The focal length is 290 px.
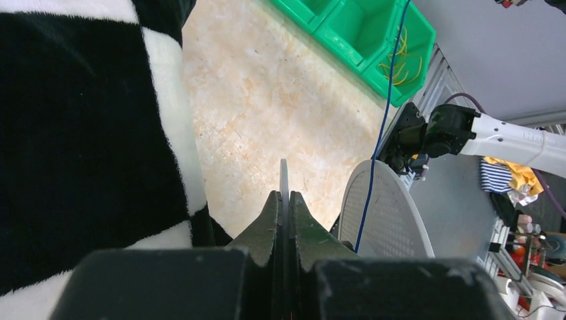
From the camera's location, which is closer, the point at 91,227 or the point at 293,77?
the point at 91,227

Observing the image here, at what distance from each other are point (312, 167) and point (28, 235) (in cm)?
39.6

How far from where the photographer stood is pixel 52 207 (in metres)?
0.17

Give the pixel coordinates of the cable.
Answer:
[382, 127]

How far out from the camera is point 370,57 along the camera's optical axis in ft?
1.73

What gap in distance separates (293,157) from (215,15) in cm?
25.0

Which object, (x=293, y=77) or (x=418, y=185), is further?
(x=418, y=185)

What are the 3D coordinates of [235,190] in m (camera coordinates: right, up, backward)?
(-0.078, -0.045, -0.428)

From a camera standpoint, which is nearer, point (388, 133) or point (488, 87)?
point (388, 133)

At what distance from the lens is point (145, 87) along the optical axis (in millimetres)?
217

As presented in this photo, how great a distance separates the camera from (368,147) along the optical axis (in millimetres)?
589

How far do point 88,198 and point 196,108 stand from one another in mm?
242

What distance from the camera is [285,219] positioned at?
108 mm

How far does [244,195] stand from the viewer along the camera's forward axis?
0.44 meters

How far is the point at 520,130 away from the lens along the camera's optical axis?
1.590 feet

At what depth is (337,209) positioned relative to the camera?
53.1 cm

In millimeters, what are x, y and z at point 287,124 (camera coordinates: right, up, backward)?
(-1, 60, -487)

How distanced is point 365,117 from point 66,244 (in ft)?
1.73
